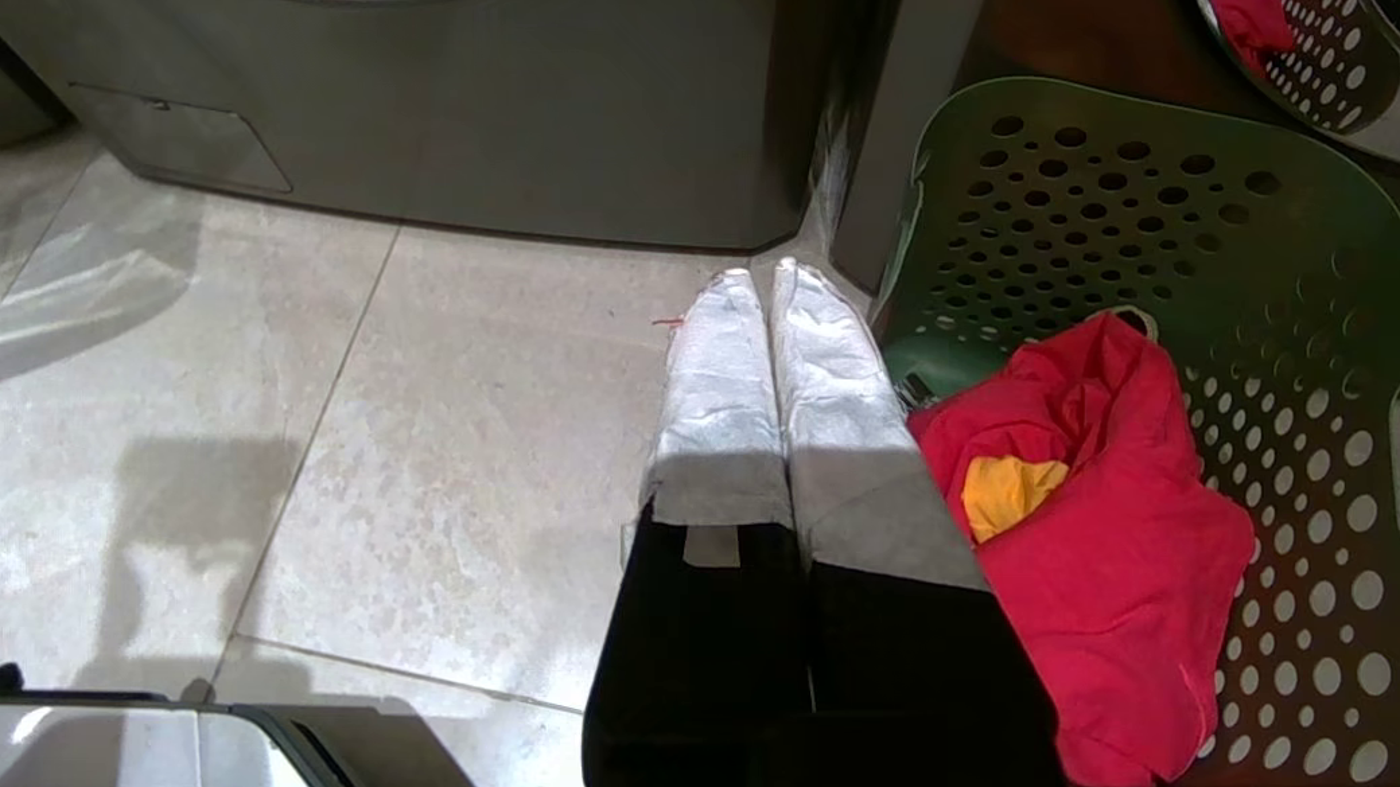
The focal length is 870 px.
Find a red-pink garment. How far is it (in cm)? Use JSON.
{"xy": [1116, 565], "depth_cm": 53.2}
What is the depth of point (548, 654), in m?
0.691
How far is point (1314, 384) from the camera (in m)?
0.536
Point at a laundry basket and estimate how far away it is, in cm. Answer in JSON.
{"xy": [1099, 199], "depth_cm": 60.4}
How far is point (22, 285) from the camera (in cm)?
84.4
